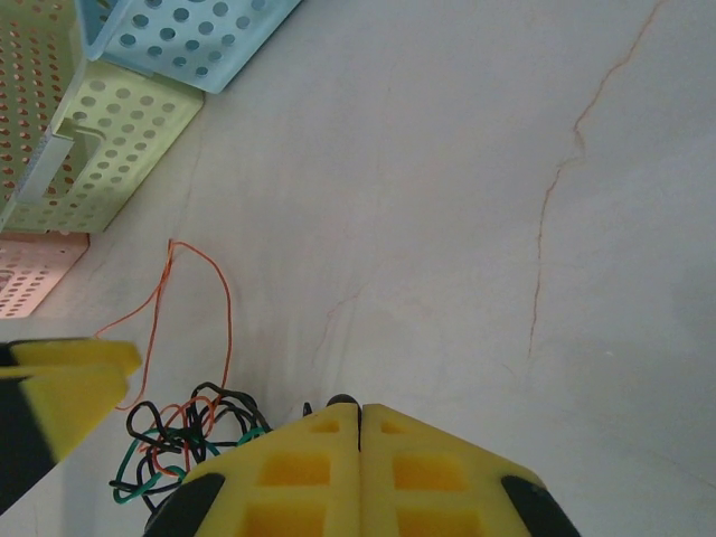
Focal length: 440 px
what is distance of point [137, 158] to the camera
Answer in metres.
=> 0.337
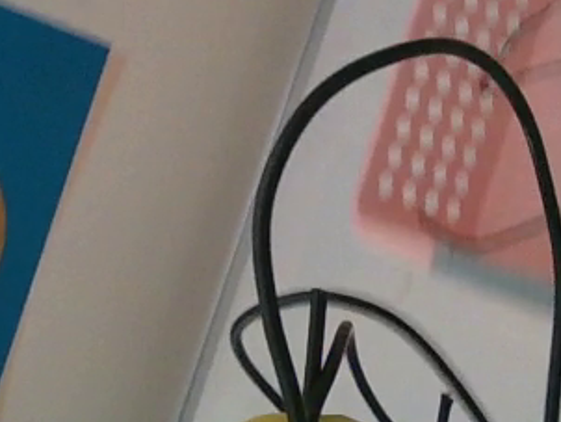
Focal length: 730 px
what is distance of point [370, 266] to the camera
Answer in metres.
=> 0.462
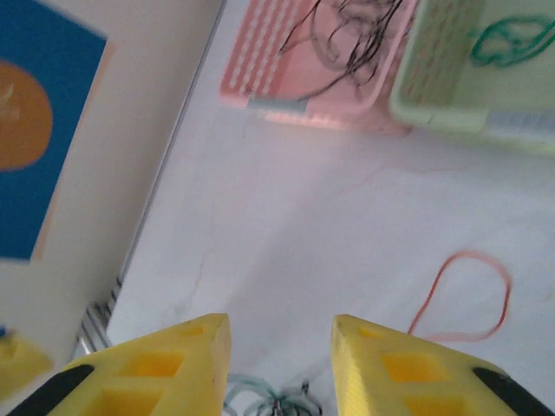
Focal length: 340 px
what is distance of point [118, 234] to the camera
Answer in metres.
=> 0.684
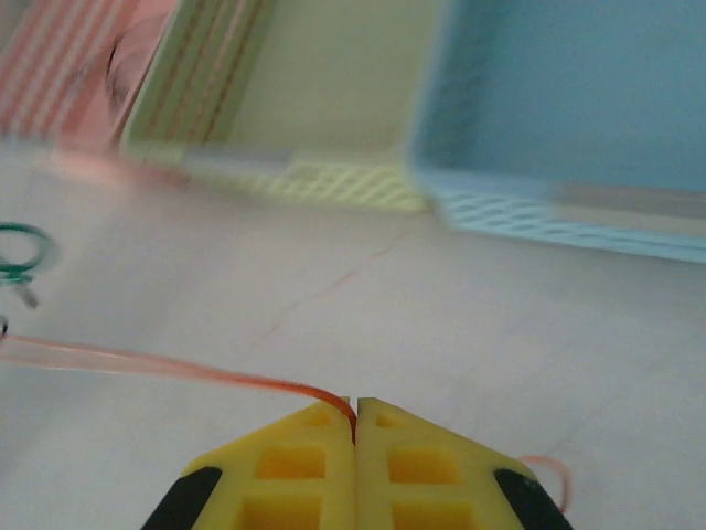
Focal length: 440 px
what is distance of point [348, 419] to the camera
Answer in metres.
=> 0.081
